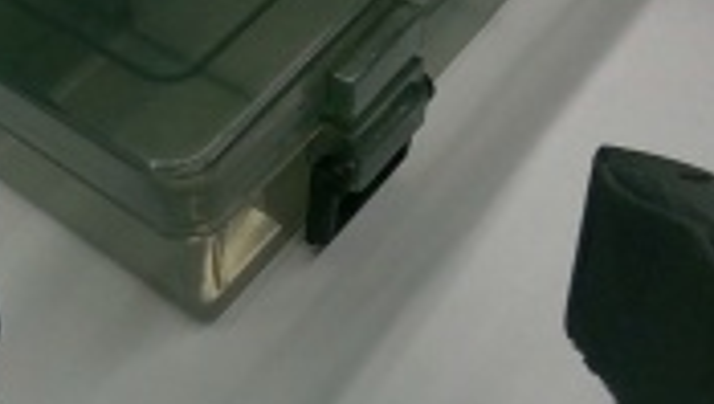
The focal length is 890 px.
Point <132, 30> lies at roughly 13.6 centimetres from the camera.
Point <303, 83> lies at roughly 13.2 centimetres from the camera.
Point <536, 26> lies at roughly 20.3 centimetres from the camera.
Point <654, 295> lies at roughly 9.6 centimetres from the camera.
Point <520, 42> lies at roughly 20.0 centimetres from the camera.
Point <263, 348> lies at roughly 15.3 centimetres from the camera.
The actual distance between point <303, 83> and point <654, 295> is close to 5.9 centimetres.
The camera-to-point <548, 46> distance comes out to 19.9 centimetres.
